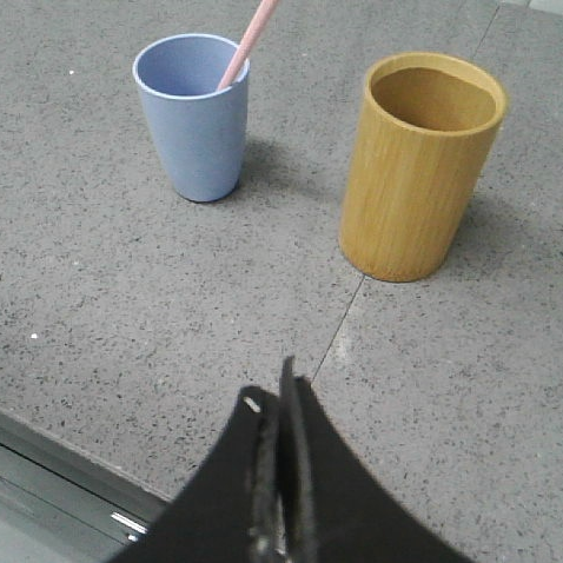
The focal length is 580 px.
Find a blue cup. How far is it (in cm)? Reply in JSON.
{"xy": [197, 123], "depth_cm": 38.6}
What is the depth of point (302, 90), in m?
0.56
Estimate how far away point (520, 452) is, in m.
0.34
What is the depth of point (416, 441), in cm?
34.0
